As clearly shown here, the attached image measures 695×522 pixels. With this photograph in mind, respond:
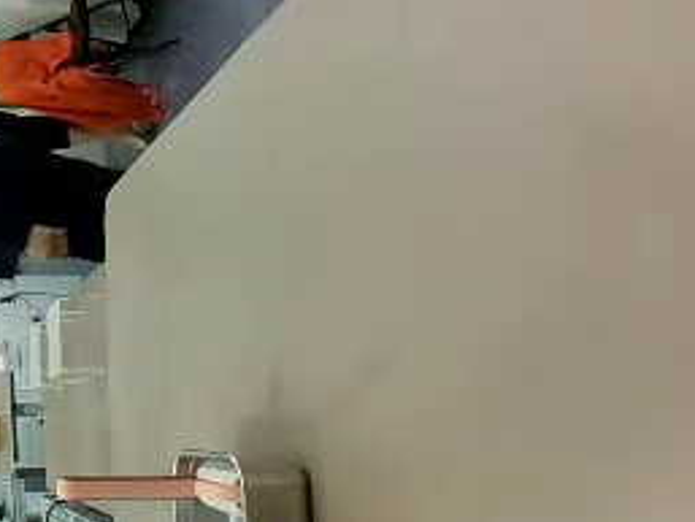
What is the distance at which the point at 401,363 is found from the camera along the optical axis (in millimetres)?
601

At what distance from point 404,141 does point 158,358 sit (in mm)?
570

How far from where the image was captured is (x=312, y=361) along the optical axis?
2.350 ft

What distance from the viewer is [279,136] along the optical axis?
781 millimetres

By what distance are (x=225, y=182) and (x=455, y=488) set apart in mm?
441

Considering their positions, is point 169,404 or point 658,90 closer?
point 658,90

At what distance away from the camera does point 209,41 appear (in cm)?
344.3

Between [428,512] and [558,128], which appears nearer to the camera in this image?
[558,128]

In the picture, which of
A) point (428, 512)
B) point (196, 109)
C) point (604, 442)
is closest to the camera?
point (604, 442)

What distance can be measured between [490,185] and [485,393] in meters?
0.110

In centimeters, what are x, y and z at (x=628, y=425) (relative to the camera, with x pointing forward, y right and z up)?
(41.8, 12.6, -7.0)

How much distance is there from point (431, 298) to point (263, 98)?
1.025 feet

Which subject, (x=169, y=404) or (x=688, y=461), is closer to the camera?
(x=688, y=461)

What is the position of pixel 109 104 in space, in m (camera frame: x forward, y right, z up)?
(3.938, -0.969, 0.657)

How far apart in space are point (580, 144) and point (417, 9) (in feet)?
0.590

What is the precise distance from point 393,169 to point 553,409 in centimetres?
21.0

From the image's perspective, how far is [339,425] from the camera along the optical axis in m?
0.672

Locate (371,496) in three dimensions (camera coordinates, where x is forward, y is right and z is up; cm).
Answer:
(62.8, 1.8, -15.2)

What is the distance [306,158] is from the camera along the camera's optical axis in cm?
73.1

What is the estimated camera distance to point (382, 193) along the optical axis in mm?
625

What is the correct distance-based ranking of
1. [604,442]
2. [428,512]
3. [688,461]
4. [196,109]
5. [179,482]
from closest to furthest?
[688,461], [604,442], [428,512], [179,482], [196,109]

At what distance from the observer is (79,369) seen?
2.222 meters

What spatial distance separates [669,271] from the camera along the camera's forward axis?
40.1 centimetres
